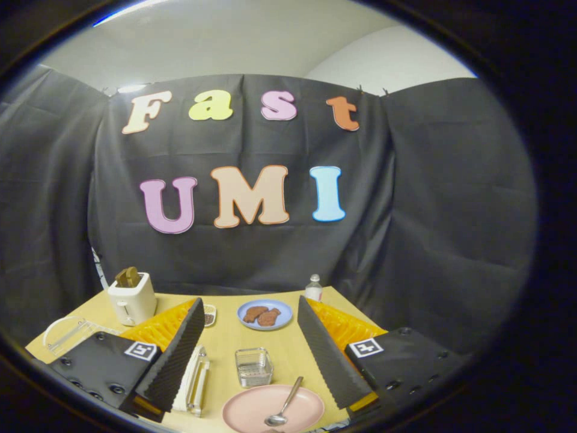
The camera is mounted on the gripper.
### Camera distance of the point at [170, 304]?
0.641m

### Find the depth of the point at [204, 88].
0.783m

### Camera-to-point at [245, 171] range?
0.871m

